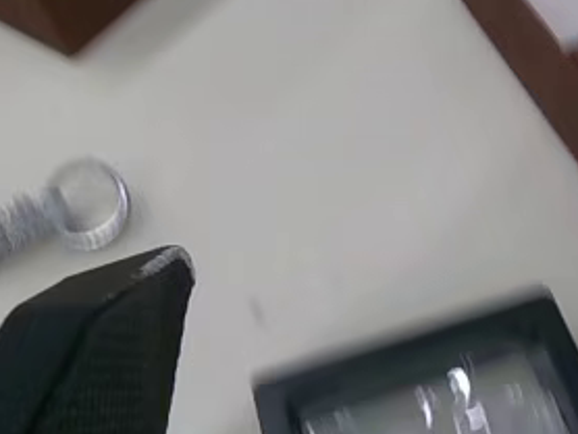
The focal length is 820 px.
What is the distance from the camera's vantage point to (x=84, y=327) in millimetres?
77

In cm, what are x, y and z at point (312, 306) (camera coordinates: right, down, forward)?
(0.7, 2.3, 20.9)

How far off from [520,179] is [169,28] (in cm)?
12.9

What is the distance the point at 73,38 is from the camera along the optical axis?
27.0cm

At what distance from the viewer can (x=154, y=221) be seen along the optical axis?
231 mm

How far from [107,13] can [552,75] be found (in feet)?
0.480

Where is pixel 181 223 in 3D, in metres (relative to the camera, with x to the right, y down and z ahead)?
(-0.029, 0.002, 0.230)

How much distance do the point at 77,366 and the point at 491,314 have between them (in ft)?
0.392

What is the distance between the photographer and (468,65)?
0.816 feet

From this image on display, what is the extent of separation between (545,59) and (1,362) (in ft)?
0.592

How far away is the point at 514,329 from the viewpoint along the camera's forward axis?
173mm

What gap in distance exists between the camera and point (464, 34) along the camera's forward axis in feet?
0.843

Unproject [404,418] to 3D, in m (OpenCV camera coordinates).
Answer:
(0.025, 0.044, 0.177)

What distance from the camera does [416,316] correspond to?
7.99 inches

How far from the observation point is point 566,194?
216 millimetres

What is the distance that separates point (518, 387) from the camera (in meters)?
0.176
